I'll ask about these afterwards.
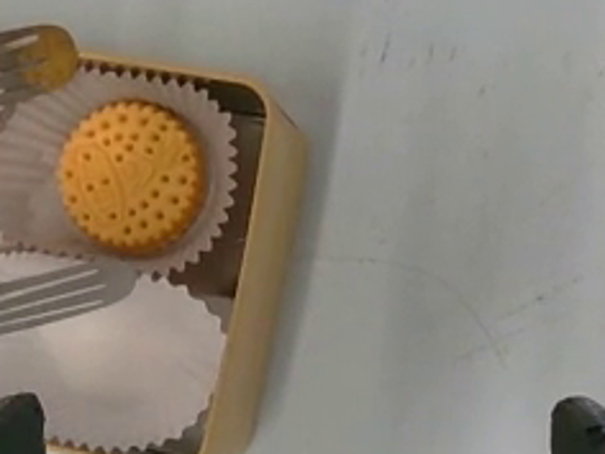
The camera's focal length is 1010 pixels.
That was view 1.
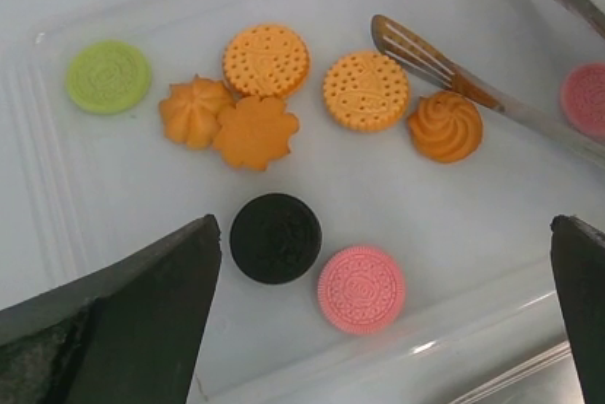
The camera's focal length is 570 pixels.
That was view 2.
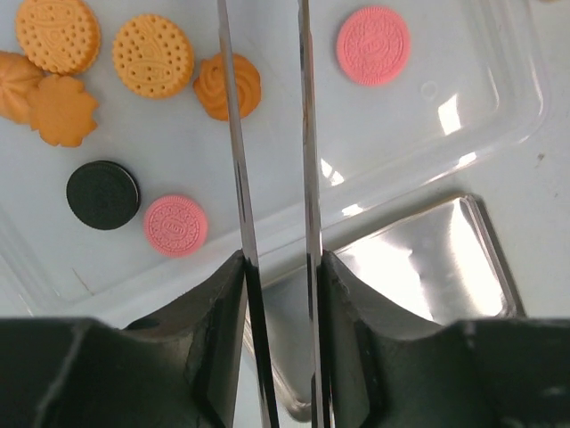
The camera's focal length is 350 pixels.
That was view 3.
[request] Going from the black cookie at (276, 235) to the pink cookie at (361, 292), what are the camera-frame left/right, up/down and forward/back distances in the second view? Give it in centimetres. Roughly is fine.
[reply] 4 centimeters right, then 3 centimeters down, then 0 centimeters back
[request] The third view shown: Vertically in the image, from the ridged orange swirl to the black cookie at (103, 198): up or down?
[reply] Down
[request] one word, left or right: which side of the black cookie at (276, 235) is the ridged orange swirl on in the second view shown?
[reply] Right
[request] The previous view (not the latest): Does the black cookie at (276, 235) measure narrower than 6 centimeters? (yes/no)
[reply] Yes
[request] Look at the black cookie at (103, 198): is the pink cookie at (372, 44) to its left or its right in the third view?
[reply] Right
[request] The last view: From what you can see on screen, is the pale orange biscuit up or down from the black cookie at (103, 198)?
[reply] Up
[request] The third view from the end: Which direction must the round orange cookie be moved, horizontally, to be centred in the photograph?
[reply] Right
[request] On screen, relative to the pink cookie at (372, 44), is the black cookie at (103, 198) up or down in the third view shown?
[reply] Down
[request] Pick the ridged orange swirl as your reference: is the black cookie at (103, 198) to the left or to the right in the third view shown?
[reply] Left
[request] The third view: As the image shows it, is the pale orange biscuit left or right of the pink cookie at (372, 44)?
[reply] Left
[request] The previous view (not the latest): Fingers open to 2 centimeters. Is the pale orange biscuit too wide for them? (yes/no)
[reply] Yes
